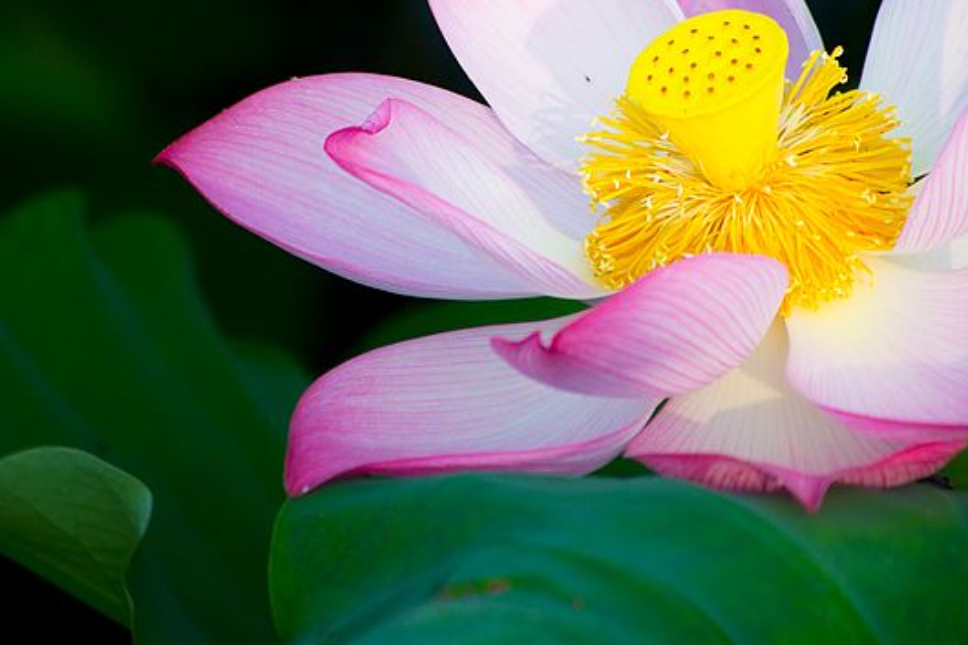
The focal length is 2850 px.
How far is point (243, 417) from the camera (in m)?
0.574
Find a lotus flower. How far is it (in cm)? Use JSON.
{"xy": [755, 185], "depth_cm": 51.5}
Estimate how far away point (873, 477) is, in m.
0.444
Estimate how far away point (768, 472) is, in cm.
44.2
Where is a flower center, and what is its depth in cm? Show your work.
Pixel: (746, 159)
Edges: (585, 137), (906, 189)
Span in pixels = √((906 − 585)² + (189 − 137)²) = 325 px
Actual span ≈ 5.9 cm
Depth = focal length × actual span ÷ span in pixels = 2850 × 5.9 ÷ 325 = 51.7 cm
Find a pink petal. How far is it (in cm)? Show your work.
Pixel: (333, 201)
Edges: (198, 128), (530, 285)
Span in pixels = √((530 − 198)² + (285 − 128)²) = 367 px
Actual span ≈ 6.5 cm
Depth = focal length × actual span ÷ span in pixels = 2850 × 6.5 ÷ 367 = 50.5 cm
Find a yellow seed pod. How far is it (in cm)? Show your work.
Pixel: (716, 92)
Edges: (700, 15), (736, 189)
Span in pixels = √((736 − 700)² + (189 − 15)²) = 178 px
Actual span ≈ 3.1 cm
Depth = focal length × actual span ÷ span in pixels = 2850 × 3.1 ÷ 178 = 49.6 cm
